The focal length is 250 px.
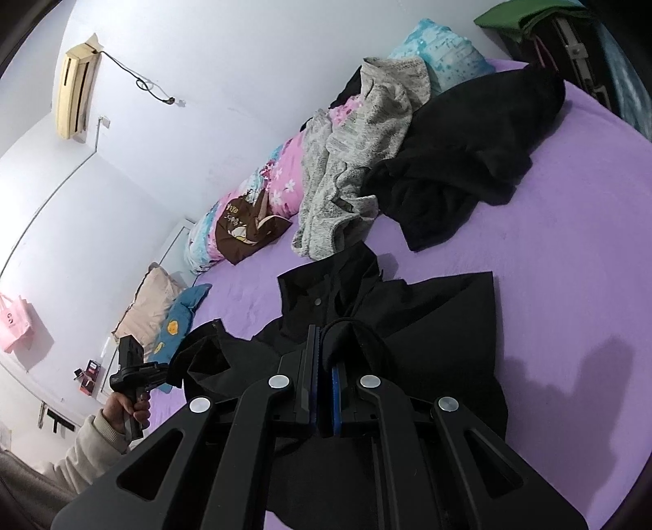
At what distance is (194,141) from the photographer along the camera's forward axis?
47.70 inches

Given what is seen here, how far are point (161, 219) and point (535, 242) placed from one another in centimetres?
222.1

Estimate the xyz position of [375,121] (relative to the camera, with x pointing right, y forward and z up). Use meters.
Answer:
(0.113, 0.457, 0.326)

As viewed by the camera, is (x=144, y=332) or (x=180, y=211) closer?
(x=144, y=332)

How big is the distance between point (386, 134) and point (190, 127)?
1.26 meters

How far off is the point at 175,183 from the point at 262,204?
3.540ft

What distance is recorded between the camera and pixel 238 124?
3.607 feet

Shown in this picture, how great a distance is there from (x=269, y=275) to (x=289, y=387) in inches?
30.32

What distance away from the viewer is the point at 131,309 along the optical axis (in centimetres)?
125.3

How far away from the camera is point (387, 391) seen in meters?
0.07

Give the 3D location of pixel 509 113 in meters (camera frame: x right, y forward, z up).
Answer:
(0.305, 0.259, 0.262)

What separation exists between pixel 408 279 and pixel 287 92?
1044 mm

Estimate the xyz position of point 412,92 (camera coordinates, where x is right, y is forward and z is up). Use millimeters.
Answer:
(227, 487, 462)

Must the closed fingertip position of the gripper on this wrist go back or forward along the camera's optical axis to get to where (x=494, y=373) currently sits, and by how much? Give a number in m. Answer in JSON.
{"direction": "forward", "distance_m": 0.079}

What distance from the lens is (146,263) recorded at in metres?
1.54

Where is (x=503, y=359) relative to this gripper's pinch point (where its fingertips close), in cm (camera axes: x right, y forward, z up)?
(19.3, 7.9, -5.5)

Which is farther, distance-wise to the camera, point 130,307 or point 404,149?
point 130,307

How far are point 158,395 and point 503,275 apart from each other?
4.875 ft

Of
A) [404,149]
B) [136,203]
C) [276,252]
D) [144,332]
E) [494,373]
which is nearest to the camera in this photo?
[494,373]

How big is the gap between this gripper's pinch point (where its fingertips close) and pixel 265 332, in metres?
0.47

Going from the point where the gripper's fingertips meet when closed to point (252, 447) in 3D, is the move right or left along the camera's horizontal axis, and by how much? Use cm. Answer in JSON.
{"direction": "left", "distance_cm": 1.8}

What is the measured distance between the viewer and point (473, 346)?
0.693 ft

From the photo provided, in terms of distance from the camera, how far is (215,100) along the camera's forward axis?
3.232 ft

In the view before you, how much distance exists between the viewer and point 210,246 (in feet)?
4.25

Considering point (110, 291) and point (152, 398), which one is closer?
point (152, 398)

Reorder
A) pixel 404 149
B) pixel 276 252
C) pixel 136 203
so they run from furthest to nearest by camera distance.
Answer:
pixel 136 203 > pixel 276 252 > pixel 404 149

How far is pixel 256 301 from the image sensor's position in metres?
0.80
